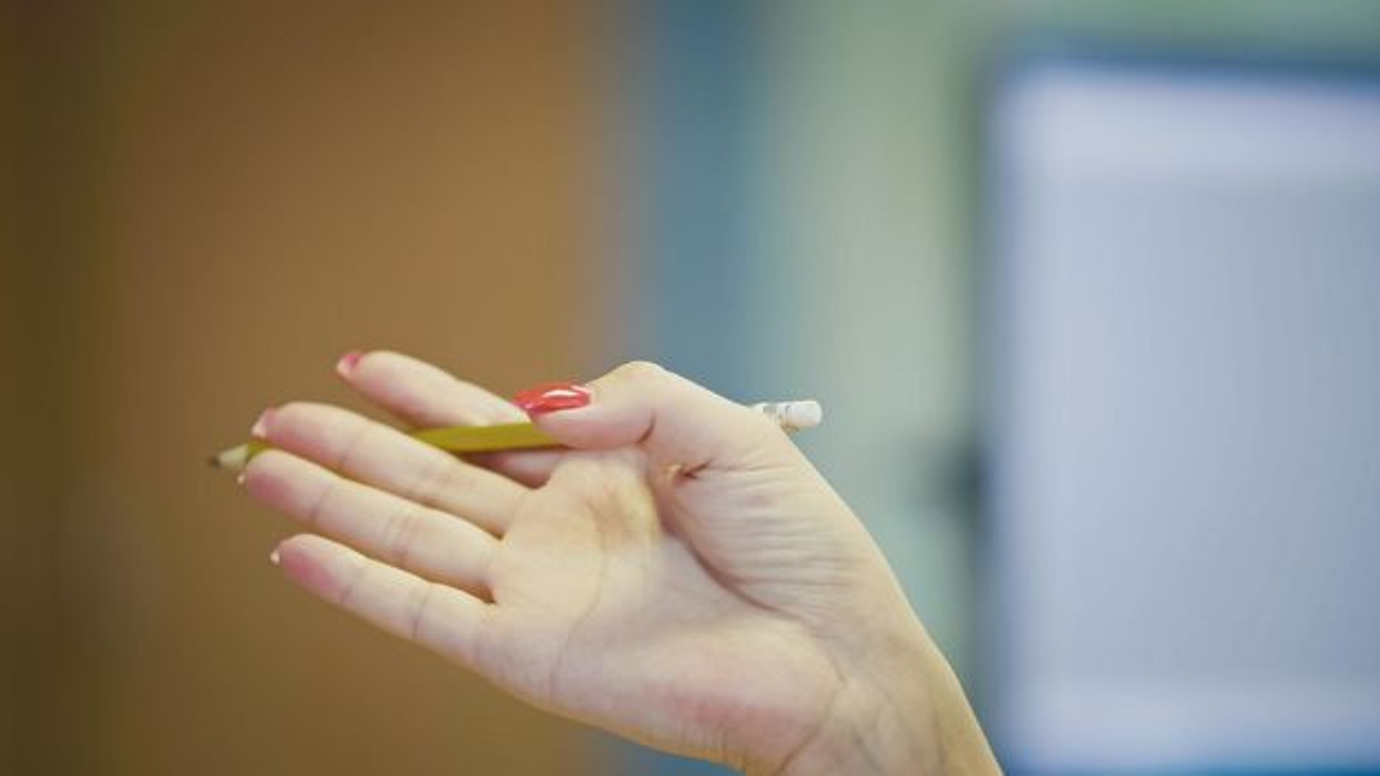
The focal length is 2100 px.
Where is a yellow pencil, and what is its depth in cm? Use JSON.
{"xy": [522, 433], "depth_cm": 55.6}
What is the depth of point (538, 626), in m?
0.524
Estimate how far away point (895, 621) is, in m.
0.534
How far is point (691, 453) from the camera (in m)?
0.514
